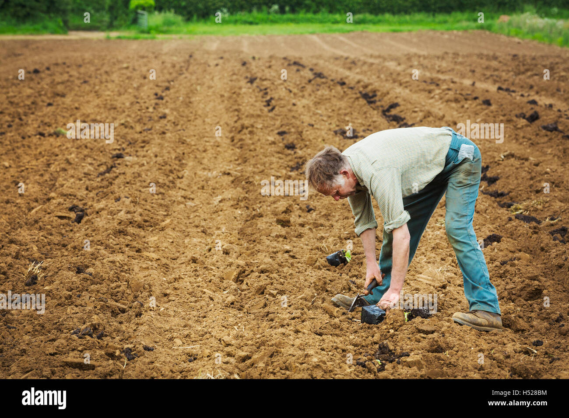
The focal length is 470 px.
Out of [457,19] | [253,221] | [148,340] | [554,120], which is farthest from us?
[457,19]

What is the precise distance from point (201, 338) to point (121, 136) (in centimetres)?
578

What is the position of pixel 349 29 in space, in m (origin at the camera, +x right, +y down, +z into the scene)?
(3.54, -9.73, 25.41)

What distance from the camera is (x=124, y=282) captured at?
4621 millimetres

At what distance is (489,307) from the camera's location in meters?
3.63

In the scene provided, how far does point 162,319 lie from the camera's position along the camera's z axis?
4.18 meters

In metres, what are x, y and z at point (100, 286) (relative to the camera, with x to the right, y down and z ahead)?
(-1.76, 0.74, 4.48)

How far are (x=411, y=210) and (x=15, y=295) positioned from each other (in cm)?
365

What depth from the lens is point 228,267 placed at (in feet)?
16.5

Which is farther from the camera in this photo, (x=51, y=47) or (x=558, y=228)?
(x=51, y=47)

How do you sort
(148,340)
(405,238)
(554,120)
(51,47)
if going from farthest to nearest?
(51,47), (554,120), (148,340), (405,238)

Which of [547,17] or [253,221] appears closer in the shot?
[253,221]

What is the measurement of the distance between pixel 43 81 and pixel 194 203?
863 cm

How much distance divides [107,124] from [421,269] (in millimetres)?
6933

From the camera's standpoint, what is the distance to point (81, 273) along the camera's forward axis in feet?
15.3

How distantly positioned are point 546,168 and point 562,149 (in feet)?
2.96

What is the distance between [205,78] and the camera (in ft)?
44.4

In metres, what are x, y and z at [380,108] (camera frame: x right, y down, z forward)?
(2.14, -2.25, 10.45)

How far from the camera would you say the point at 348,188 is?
10.9 ft

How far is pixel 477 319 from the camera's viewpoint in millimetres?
3666

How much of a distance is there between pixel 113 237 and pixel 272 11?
28422mm

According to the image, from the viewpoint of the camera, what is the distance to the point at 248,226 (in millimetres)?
5895
